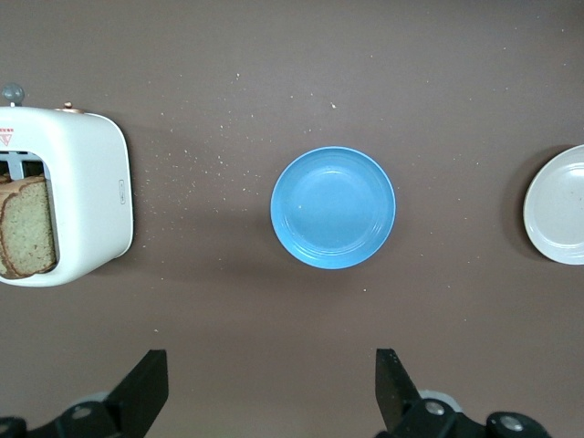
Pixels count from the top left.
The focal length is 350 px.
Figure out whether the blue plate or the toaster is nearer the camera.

the toaster

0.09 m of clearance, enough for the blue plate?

no

